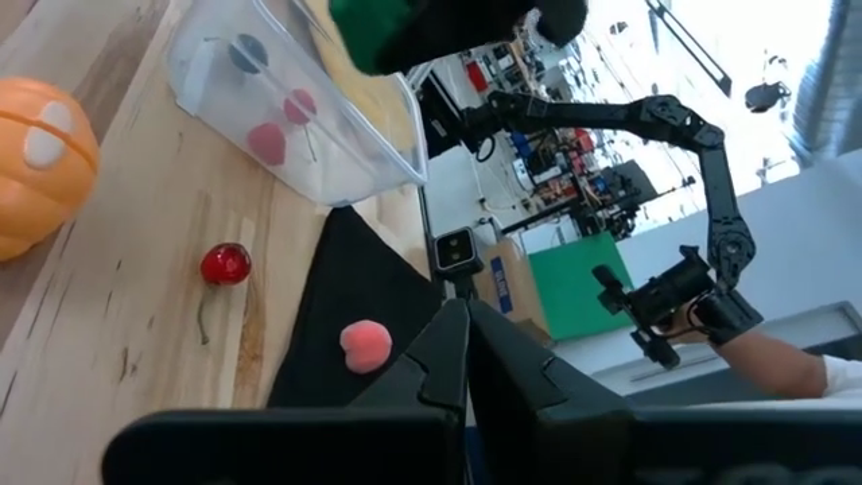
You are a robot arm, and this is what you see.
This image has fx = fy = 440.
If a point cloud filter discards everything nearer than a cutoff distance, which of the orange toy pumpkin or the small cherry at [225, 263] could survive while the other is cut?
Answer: the small cherry
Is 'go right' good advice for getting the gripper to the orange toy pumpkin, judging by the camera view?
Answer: no
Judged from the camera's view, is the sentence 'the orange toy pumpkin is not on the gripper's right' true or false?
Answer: true
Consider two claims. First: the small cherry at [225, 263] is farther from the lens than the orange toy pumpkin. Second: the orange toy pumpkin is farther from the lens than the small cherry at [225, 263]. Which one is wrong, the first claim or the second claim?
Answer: the second claim
